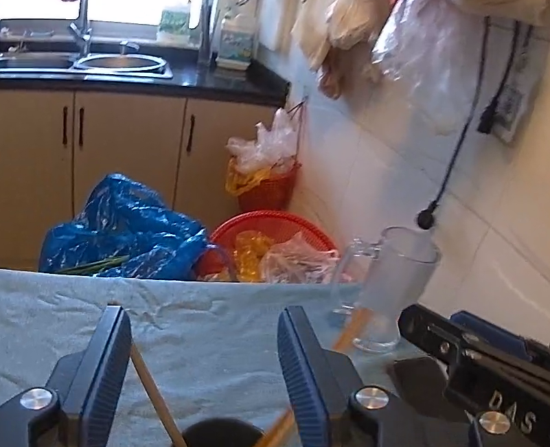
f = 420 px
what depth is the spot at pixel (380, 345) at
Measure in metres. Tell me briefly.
From the lens, the spot at pixel (380, 345) is about 0.541 m away.
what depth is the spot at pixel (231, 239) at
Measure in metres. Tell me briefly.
From the lens, the spot at pixel (231, 239) is about 0.977 m away.
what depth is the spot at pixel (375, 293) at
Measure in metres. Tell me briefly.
From the lens, the spot at pixel (375, 293) is about 0.516 m away.
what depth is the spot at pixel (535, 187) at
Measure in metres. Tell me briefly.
From the lens, the spot at pixel (535, 187) is about 0.529 m away.
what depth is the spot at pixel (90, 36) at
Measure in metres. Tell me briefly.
From the lens, the spot at pixel (90, 36) is about 1.587 m away.
